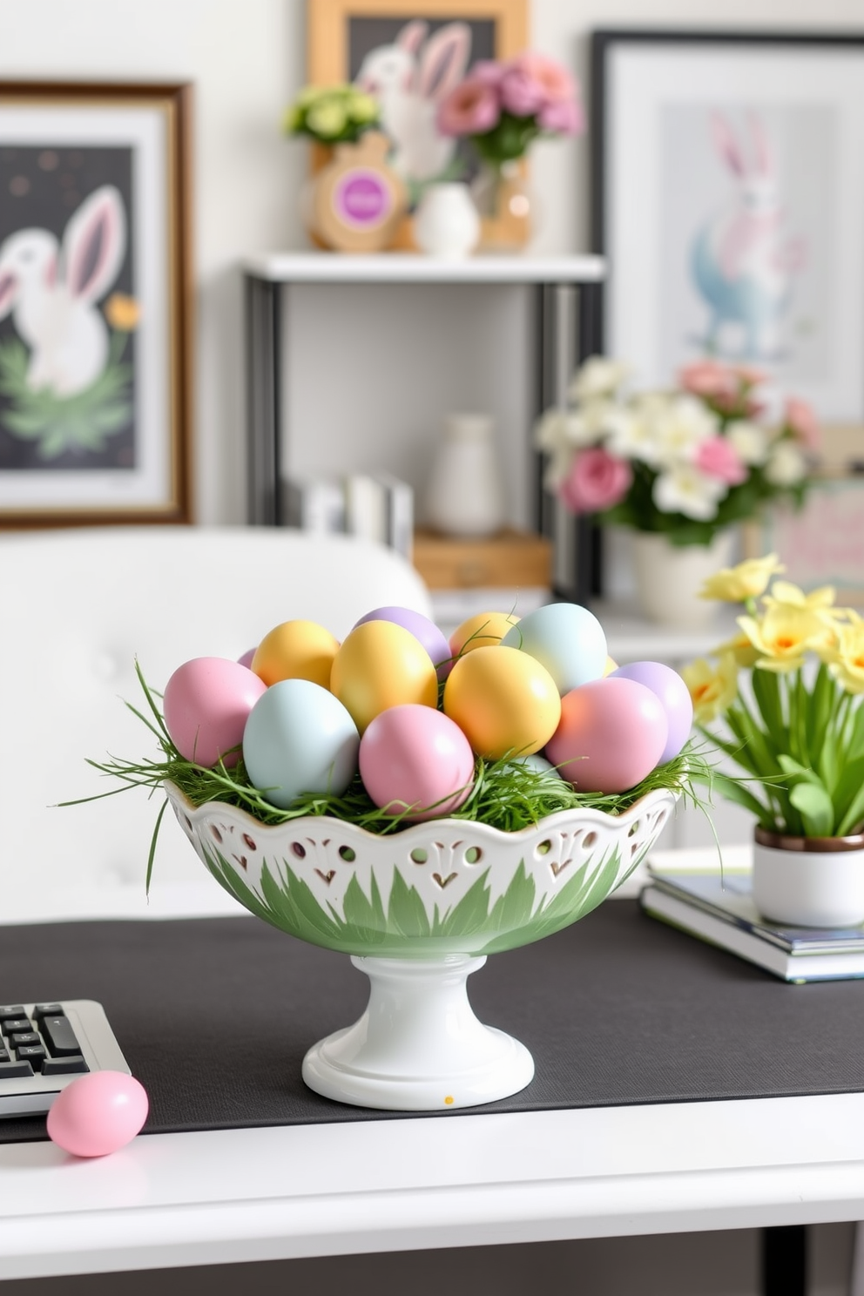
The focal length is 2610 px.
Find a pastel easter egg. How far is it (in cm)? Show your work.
Pixel: (300, 743)
Opposite edges: (298, 796), (300, 679)
Span in pixels = √((300 - 298)² + (796 - 679)²) = 117 px
Physical span ≈ 5.5 cm
Distance = focal length · physical span / span in pixels = 2610 · 5.5 / 117 = 122.7 cm
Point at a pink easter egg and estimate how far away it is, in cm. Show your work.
Pixel: (608, 735)
Opposite edges: (563, 778), (651, 692)
Span in pixels = √((651 - 563)² + (778 - 692)²) = 123 px
Physical span ≈ 5.9 cm
Distance = focal length · physical span / span in pixels = 2610 · 5.9 / 123 = 125.2 cm
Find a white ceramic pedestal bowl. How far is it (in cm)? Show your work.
Pixel: (419, 927)
Opposite edges: (252, 911), (632, 868)
Span in pixels = √((632 - 252)² + (911 - 868)²) = 382 px
Physical span ≈ 18.3 cm
Distance = focal length · physical span / span in pixels = 2610 · 18.3 / 382 = 125.0 cm
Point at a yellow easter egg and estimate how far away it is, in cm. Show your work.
Pixel: (502, 701)
Opposite edges: (454, 665), (550, 738)
Span in pixels = √((550 - 454)² + (738 - 665)²) = 121 px
Physical span ≈ 5.7 cm
Distance = focal length · physical span / span in pixels = 2610 · 5.7 / 121 = 123.0 cm
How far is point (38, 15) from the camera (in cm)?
288.7
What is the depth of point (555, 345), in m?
3.120
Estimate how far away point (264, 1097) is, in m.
1.290
